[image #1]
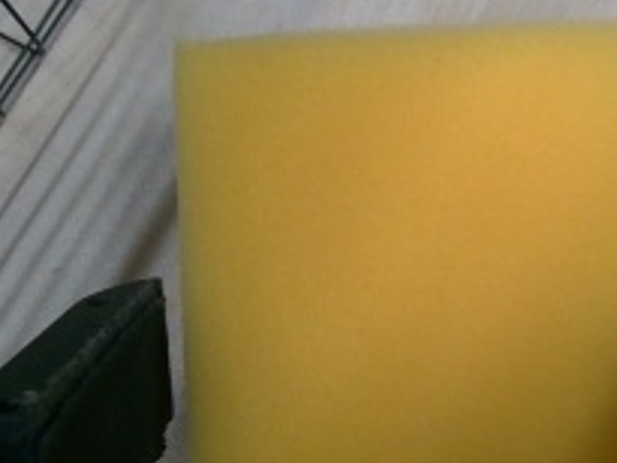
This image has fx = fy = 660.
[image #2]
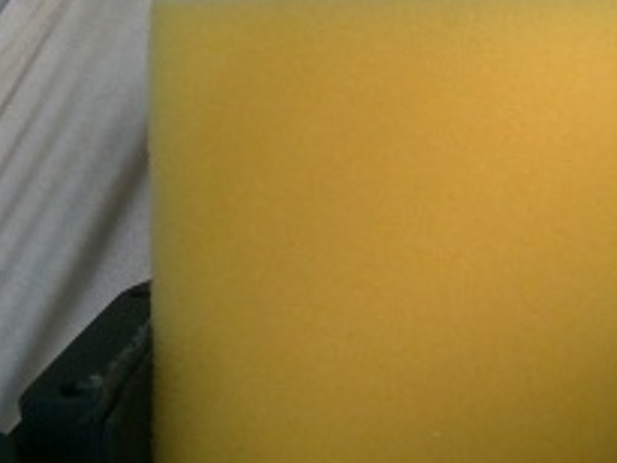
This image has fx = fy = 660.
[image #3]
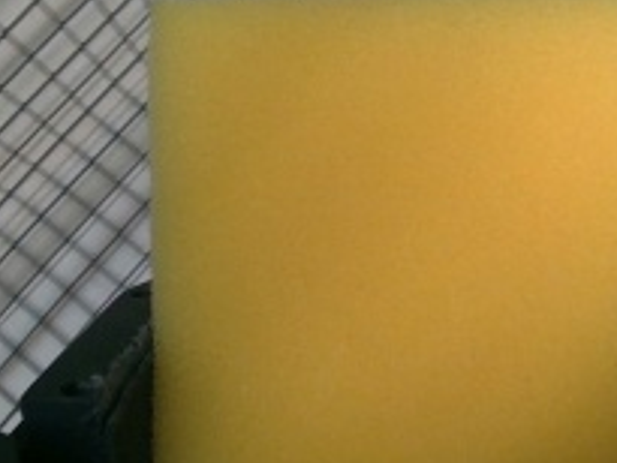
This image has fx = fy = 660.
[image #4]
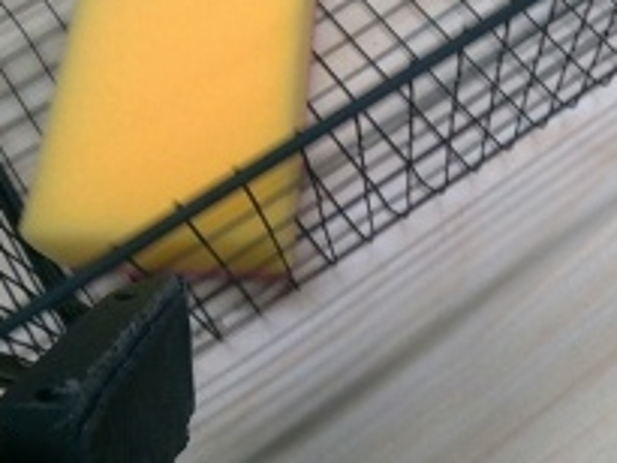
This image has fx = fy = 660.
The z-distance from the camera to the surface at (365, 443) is 18.0 cm.
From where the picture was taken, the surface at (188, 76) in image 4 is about 19.1 cm away.
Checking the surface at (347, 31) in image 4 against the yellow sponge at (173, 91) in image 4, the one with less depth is the yellow sponge at (173, 91) in image 4.
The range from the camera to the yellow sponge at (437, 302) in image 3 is 7.3 cm.
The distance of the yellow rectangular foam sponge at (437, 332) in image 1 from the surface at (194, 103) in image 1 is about 4.0 cm.
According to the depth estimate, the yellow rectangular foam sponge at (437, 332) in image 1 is 7.4 cm from the camera.
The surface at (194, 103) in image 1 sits 8.1 cm from the camera.
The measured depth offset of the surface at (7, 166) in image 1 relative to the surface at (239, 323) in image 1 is 4.8 cm.
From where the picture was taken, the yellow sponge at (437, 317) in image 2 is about 7.3 cm away.
